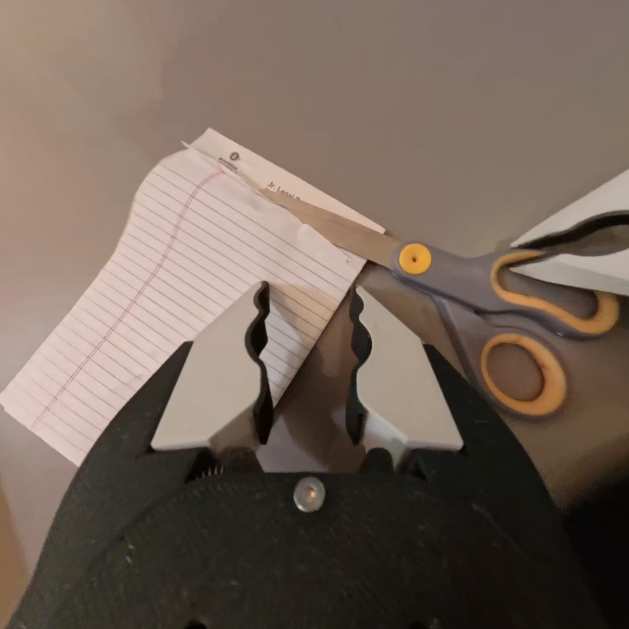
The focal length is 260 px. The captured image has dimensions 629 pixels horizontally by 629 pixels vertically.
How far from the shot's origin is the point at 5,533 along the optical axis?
147mm

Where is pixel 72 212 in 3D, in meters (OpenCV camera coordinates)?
(-0.154, -0.065, 0.168)

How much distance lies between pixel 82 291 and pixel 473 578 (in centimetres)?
21.2

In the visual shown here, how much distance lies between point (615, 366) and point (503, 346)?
5.9 centimetres

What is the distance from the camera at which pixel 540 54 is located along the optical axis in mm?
164

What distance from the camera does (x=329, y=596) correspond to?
39 millimetres

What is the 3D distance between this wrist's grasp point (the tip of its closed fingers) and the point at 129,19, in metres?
0.23

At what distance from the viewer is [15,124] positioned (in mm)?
177

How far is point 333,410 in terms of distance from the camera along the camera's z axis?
14.6 cm

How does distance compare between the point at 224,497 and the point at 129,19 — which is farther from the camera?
the point at 129,19

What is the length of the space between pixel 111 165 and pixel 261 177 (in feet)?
0.32

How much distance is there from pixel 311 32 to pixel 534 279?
210 mm

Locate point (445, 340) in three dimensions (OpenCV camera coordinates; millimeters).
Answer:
(73, 15, 148)

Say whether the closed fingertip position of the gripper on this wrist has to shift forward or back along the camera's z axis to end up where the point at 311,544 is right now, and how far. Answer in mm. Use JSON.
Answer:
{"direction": "back", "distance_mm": 109}

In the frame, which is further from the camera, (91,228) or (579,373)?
(91,228)

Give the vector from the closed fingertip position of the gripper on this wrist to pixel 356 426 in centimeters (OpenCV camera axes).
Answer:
(1.2, 4.7, -7.7)

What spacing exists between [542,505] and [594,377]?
13.8 centimetres

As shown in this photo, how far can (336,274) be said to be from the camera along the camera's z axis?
15.3cm

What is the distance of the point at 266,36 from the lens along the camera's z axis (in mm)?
176

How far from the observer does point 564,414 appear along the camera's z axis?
140mm

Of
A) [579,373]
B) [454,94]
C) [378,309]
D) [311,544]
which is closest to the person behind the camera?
[311,544]

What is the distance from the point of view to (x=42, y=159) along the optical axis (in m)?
0.17

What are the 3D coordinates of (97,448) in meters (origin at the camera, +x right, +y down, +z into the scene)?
(-0.050, 0.031, 0.061)

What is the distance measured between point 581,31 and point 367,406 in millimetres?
270

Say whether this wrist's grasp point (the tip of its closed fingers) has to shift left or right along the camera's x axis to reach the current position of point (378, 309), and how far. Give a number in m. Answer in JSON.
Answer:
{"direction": "right", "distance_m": 0.027}

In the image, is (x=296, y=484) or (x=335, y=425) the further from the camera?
(x=335, y=425)

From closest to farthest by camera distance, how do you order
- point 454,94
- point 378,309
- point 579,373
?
point 378,309, point 579,373, point 454,94
